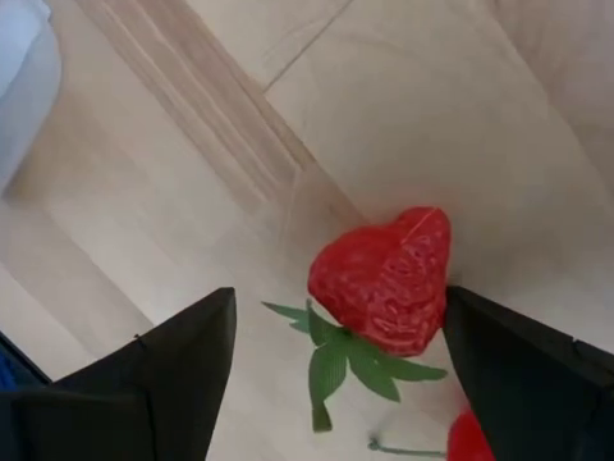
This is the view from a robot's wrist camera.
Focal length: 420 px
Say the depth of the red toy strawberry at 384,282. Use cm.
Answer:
roughly 8.8 centimetres
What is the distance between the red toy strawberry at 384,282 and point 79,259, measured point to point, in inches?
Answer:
roughly 4.7 inches
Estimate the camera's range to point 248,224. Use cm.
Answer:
roughly 12.5 centimetres
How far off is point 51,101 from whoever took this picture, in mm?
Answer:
roughly 124 millimetres
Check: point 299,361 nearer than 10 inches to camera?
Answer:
yes
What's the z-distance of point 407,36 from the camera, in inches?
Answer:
roughly 3.6 inches
